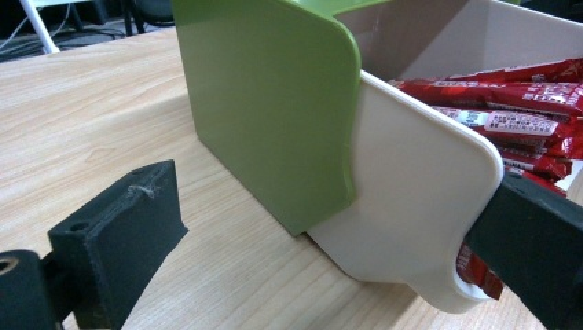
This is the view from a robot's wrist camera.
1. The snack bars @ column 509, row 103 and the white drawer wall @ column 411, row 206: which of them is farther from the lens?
the snack bars
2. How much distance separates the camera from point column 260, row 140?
~15.9 cm
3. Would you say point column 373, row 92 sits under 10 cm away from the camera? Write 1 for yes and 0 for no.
1
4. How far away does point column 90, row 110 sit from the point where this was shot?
~25.7 cm
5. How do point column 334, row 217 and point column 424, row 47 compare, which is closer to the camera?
point column 334, row 217
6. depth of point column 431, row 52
~20.0 cm
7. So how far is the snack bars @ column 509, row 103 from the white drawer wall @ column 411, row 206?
~6.9 cm
